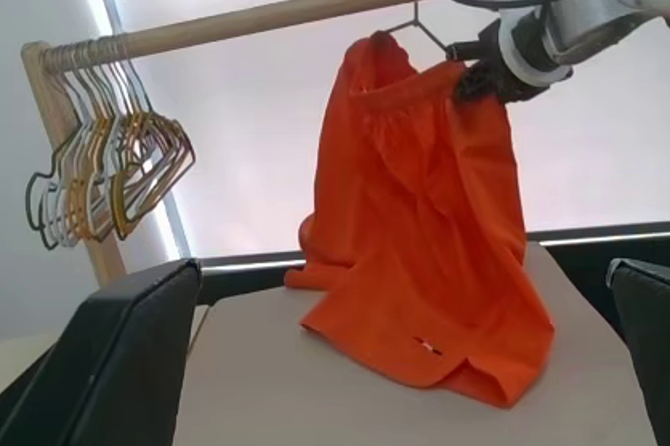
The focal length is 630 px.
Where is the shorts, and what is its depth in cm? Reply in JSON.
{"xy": [417, 215], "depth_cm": 63.9}
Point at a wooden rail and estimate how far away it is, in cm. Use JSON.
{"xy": [311, 7], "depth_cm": 67.7}
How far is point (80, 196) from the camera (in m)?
0.649
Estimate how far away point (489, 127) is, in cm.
56.5
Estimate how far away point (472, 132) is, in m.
0.571
